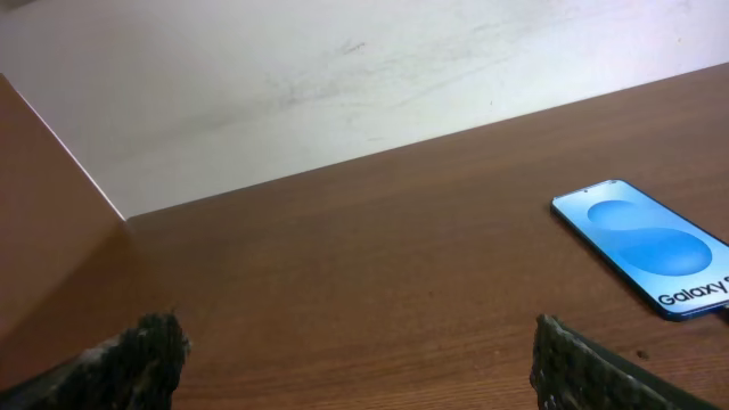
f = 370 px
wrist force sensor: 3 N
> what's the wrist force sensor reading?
the wrist force sensor reads 3 N.
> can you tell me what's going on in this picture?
the camera is looking across a mostly empty dark brown wooden surface with a plain pale wall behind it. a flat phone-like item with a light blue face and dark edges lies on the right side. two dark gripper fingers poke in at the bottom of the view.
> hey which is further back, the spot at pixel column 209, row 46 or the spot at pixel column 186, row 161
the spot at pixel column 186, row 161
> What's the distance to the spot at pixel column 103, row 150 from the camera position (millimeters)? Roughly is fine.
655 millimetres
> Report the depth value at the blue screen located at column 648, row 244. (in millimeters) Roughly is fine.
294 millimetres
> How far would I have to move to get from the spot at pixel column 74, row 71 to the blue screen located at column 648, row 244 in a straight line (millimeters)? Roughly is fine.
791 millimetres
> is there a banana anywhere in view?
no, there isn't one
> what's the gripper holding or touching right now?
it doesn't look like it's holding or touching anything.
